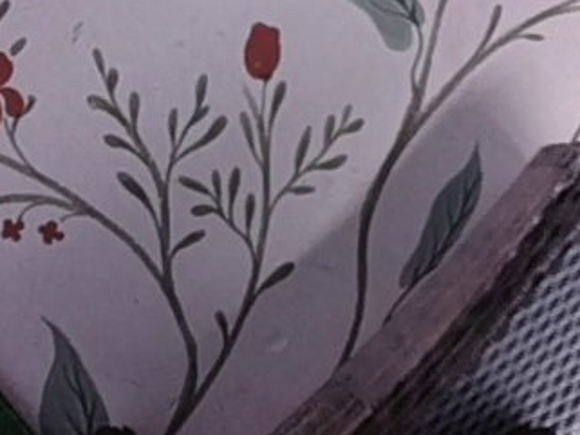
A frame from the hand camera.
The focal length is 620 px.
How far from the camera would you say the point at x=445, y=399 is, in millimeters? Around 85 millimeters
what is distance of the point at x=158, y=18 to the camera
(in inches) Around 3.8 inches
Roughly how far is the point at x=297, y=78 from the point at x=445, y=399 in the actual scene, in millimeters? Around 57 millimeters
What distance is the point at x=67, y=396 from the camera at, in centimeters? Around 9.9 centimeters
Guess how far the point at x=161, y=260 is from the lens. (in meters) Around 0.101 meters
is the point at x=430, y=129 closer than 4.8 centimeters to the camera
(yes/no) No
